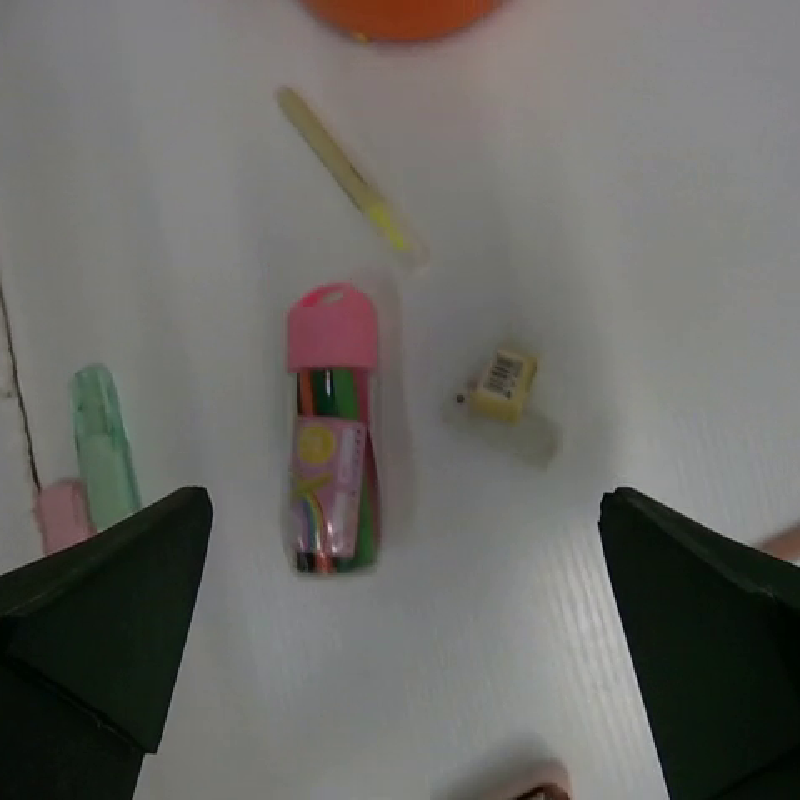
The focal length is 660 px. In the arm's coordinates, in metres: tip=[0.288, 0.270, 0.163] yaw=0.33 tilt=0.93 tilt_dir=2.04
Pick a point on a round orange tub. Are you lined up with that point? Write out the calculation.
Round orange tub: pixel (390, 24)
Where the gripper would land if lowered straight down: (469, 475)
Gap right in the image ≈ -0.030 m
Gap up in the image ≈ 0.205 m
Image right, in the arm's axes = (cos(yaw), sin(yaw)) = (cos(0.33), sin(0.33)) = (0.946, 0.324)
Image up, in the arm's axes = (-sin(yaw), cos(yaw)) = (-0.324, 0.946)
Move = gap right × image right + gap up × image up = -0.030 × (0.946, 0.324) + 0.205 × (-0.324, 0.946) = (-0.095, 0.184) m
Goal = tip + move = (0.288, 0.270) + (-0.095, 0.184) = (0.193, 0.454) m
Length of the move = √((-0.095)² + 0.184²) = 0.207 m
Lined up (within 0.02 m)? 0.207 ≥ 0.02, so no
